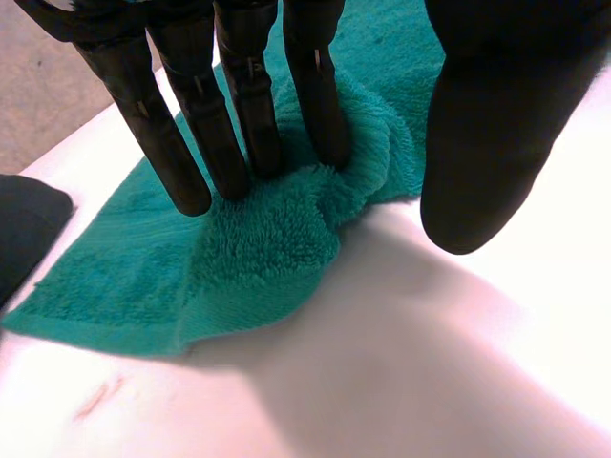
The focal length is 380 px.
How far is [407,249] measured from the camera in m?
0.149

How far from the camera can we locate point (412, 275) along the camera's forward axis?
141 mm

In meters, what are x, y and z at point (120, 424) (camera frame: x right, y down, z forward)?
(-0.078, 0.081, 0.155)

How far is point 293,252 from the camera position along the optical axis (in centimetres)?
13.4

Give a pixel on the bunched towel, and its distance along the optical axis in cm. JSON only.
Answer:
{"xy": [259, 248], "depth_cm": 13.6}

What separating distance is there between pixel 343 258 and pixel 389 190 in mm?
36

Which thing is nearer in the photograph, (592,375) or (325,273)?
(592,375)

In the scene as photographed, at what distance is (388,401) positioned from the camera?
0.116 m

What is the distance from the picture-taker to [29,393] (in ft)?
0.643

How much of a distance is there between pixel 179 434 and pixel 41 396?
0.332 ft

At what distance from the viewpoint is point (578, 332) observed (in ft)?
0.354

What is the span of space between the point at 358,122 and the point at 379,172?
0.021 m

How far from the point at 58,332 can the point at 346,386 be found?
7.18 inches

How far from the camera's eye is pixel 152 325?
7.19 inches

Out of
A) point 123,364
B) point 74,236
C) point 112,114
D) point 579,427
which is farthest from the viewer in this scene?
point 112,114

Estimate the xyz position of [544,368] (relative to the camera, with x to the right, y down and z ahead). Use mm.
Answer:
(68, 39, 105)

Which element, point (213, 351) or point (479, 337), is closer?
point (479, 337)

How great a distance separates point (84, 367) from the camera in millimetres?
189
